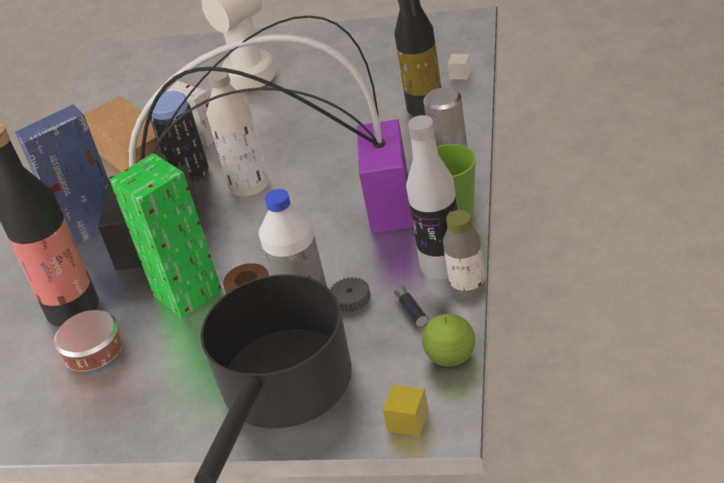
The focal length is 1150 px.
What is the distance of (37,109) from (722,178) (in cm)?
192.2

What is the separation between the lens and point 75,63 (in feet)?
11.504

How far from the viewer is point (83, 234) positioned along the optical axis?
66.76 inches

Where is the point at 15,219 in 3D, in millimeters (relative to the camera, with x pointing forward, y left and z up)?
(1444, 436, 27)

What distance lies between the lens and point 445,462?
1.292 m

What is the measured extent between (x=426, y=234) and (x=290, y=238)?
0.176m

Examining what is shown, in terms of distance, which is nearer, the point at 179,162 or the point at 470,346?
the point at 470,346

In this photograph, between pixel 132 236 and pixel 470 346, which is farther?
pixel 132 236

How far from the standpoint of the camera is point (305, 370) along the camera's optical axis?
131.2 centimetres

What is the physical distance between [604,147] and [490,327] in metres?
0.649

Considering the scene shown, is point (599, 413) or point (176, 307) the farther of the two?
point (599, 413)

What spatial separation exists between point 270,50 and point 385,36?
8.17 inches

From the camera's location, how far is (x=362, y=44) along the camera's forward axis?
6.575 ft

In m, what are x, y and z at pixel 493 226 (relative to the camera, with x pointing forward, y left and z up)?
(2.612, -0.300, 0.033)

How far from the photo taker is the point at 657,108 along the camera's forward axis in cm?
285.4

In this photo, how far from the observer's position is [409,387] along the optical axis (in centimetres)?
132.5

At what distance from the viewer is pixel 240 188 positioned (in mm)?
1714
